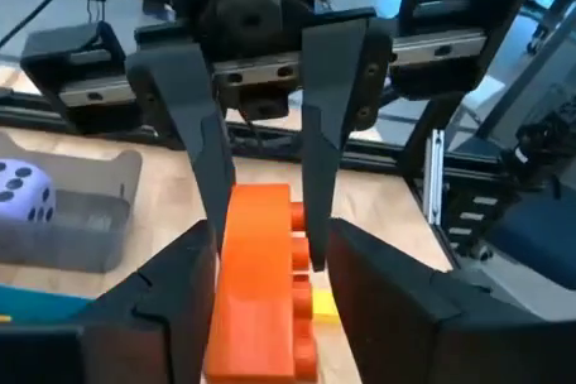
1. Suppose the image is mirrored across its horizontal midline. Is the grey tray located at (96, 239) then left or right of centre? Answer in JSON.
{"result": "left"}
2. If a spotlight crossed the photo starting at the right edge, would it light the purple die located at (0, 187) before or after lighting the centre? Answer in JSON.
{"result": "after"}
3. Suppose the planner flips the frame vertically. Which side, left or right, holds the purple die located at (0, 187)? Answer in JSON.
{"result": "left"}
